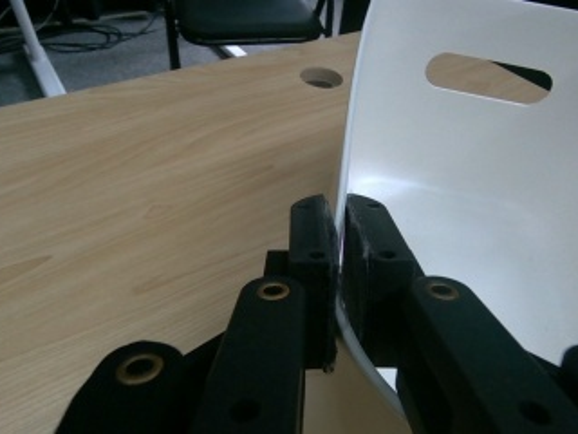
- farther item, the spot at (150, 98) vs the spot at (168, 257): spot at (150, 98)
- farther from camera (the spot at (170, 51) vs the spot at (107, 62)): spot at (107, 62)
- range the spot at (170, 51) to the spot at (168, 257) (inches): 35.9
- camera depth of the spot at (15, 373) (inches): 8.1
- additional distance the spot at (358, 176) beyond the spot at (382, 24) (inches): 2.4
- the spot at (15, 373) to the spot at (358, 176) dist (inches): 9.4
- distance between the spot at (382, 24) and the spot at (107, 62) (inches): 67.4
